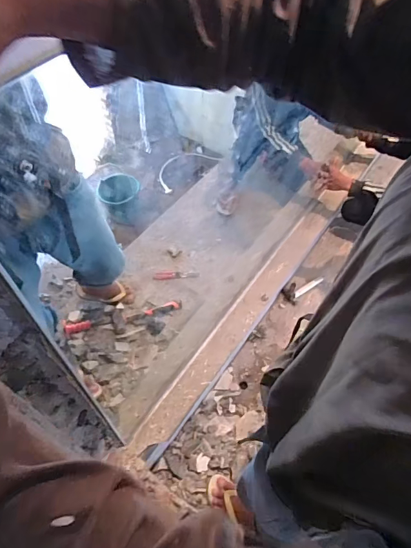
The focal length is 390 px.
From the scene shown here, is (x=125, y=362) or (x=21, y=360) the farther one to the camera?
(x=125, y=362)

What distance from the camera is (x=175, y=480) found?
1.185m

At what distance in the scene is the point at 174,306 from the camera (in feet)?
5.423

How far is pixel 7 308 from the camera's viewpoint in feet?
1.476

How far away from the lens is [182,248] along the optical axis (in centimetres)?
184.1

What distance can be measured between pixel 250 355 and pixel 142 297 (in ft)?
1.684

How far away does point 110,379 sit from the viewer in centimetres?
139.6

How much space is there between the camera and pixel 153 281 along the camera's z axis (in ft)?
5.634

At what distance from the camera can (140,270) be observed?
1.735m

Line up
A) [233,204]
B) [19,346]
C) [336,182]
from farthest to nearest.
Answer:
[233,204]
[336,182]
[19,346]

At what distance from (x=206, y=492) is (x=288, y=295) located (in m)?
0.846

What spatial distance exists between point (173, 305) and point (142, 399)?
0.592 meters

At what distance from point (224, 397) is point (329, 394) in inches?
46.60

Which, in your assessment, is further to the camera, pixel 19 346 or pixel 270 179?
pixel 270 179

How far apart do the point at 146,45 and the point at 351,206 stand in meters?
1.491

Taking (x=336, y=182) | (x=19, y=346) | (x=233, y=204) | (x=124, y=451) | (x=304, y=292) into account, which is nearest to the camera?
(x=19, y=346)

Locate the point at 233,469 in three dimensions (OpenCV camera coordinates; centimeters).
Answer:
(9.3, 64.1, 123.1)

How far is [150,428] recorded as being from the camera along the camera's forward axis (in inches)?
41.81

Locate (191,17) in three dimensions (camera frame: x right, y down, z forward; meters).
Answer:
(-0.008, -0.158, 0.259)

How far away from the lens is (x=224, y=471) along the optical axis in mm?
1218

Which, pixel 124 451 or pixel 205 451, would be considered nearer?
pixel 124 451

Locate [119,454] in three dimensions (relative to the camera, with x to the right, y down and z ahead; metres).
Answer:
(-0.228, 0.483, 1.024)

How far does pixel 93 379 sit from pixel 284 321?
2.577 feet
